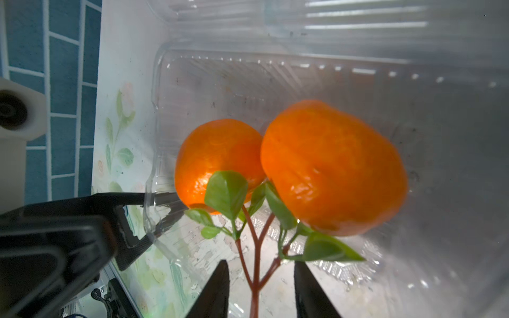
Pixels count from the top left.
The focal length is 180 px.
Input: L/R offset to the container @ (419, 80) from the tips? Use centimeters.
Output: Right 8.2 centimeters.
Input: How far must you still advance to be level with the container? Use centimeters.
Output: Approx. 3.7 centimeters.
